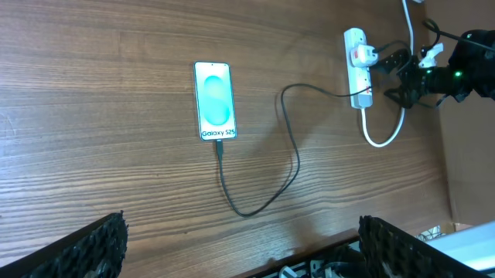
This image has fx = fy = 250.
[request] Scanning the image column by column from left to right, which do you reach first, the phone or the socket?
[reply] the phone
[request] If you stood where the camera is, facing the same way, which way, left or right, would you turn your head to look straight at the socket?
[reply] right
